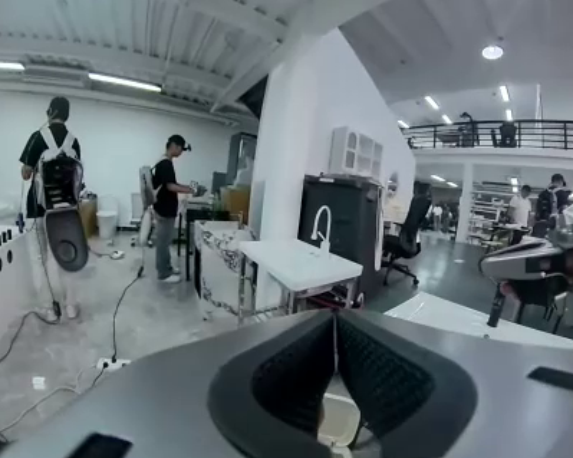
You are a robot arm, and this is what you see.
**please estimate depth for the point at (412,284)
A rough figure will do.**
The camera is 214 cm from the point at (412,284).

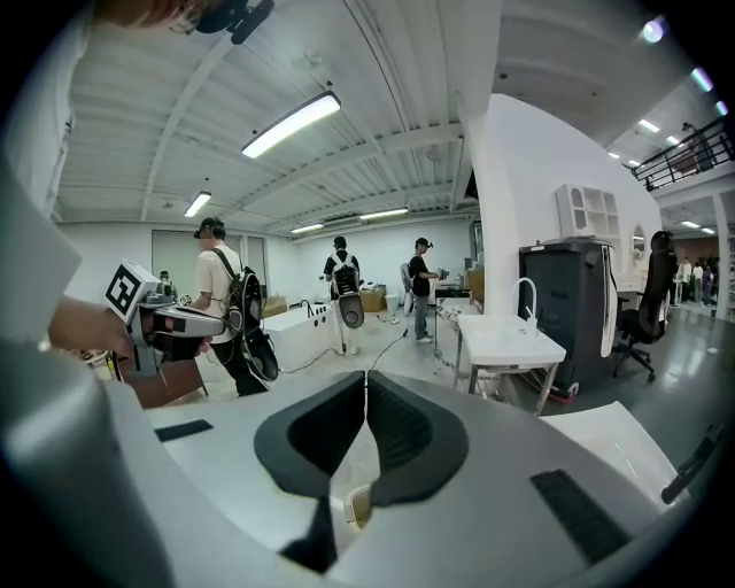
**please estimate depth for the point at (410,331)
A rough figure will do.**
The camera is 325 cm from the point at (410,331).

